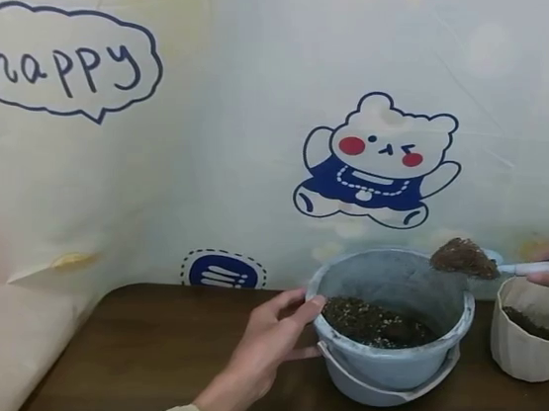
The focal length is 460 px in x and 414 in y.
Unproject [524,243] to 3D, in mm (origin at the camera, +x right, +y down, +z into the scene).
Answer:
(344, 58, 591)

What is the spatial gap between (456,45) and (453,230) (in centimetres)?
27.8

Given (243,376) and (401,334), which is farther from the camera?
(401,334)

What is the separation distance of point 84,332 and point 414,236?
19.11 inches

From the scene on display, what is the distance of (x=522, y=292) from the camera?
1.993ft

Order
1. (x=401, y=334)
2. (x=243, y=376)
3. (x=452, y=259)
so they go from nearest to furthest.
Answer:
(x=243, y=376)
(x=452, y=259)
(x=401, y=334)

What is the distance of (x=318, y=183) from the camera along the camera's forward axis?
1.951 feet

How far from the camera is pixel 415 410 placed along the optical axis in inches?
21.48

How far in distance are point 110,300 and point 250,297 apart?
0.690 feet

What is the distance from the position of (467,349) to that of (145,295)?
20.16 inches

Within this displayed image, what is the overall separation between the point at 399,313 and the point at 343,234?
6.04 inches

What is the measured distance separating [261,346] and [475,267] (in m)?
0.23

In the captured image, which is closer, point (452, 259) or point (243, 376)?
point (243, 376)

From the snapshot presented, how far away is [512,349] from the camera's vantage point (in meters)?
0.53

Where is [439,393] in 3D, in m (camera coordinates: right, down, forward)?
(0.207, 0.275, 0.563)

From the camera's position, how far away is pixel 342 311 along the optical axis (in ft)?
1.93

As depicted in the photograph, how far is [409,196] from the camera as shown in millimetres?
580

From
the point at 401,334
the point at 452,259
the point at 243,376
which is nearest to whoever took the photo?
the point at 243,376

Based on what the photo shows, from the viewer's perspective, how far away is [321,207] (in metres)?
0.62

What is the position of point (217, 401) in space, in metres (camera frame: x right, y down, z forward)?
(-0.046, 0.183, 0.412)

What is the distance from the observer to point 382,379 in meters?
0.51

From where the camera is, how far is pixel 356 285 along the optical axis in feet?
2.03
